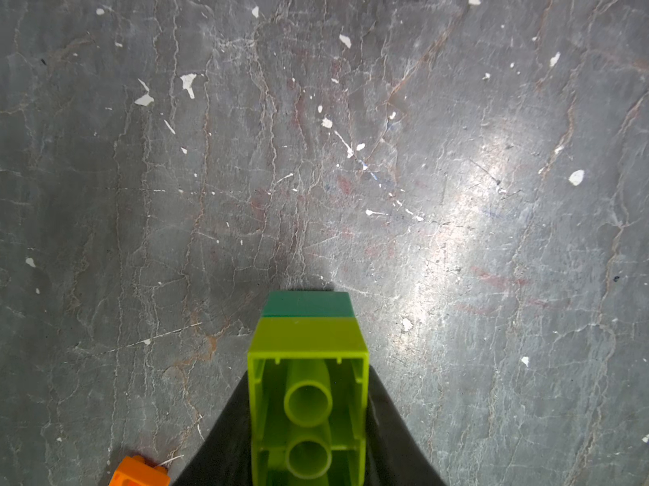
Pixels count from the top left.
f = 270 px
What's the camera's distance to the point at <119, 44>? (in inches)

About 4.7 in

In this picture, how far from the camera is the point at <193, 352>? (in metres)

About 0.156 m

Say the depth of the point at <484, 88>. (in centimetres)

About 12.8 cm

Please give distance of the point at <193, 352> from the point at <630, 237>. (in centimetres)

About 23.8 cm

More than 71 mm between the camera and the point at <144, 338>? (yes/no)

Yes

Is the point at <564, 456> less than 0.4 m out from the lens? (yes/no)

Yes

